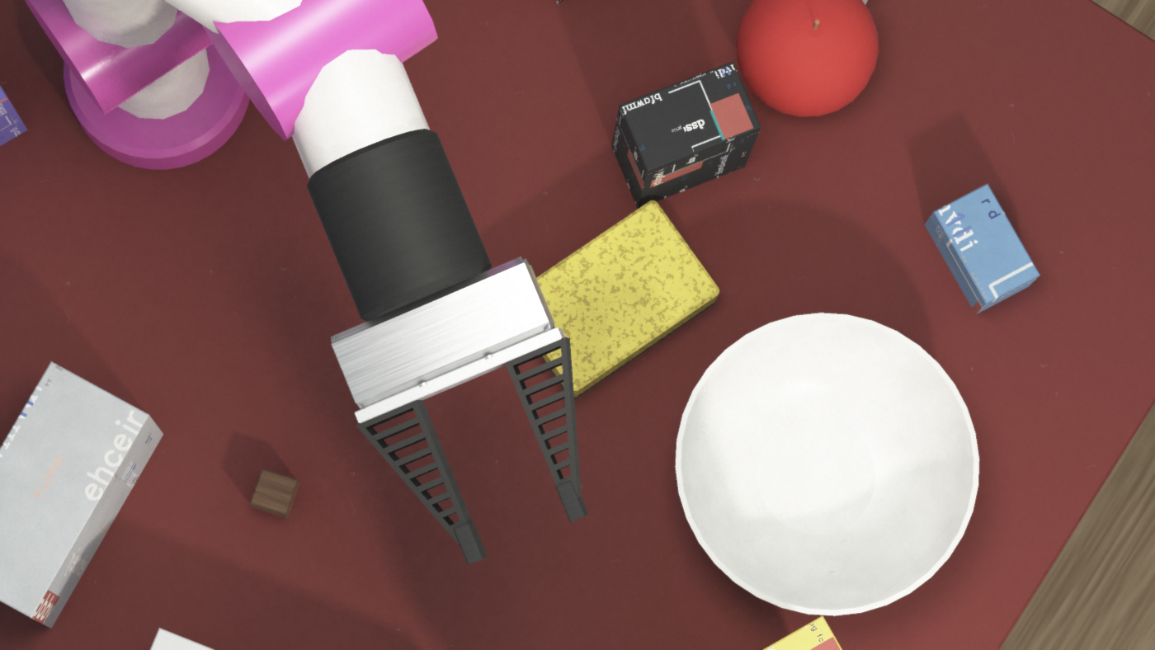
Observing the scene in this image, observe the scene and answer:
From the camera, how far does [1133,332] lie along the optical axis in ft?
5.374

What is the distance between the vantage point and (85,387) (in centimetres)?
153.4

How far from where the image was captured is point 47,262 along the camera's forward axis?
5.322 ft

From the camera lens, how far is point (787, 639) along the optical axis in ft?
4.631

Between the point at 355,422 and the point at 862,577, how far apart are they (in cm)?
30.4

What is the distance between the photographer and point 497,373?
5.314ft

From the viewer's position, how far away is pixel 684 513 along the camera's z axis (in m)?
1.609

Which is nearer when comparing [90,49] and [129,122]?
[90,49]

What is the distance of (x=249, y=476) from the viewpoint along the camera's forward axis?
63.13 inches

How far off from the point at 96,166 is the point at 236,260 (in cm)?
10.0

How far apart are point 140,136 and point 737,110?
0.343 m

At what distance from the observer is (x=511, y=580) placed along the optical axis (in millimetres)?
1598

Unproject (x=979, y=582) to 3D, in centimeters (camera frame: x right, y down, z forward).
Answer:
(23.1, 14.8, 160.8)

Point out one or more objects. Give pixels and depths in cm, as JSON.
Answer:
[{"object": "sponge", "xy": [624, 294], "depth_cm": 159.9}, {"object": "cube", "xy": [275, 493], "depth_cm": 158.1}]

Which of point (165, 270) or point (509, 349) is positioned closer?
point (509, 349)

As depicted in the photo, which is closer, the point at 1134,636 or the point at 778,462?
the point at 778,462

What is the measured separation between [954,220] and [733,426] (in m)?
0.174

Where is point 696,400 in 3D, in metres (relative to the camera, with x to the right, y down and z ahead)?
(0.067, 0.042, 1.568)
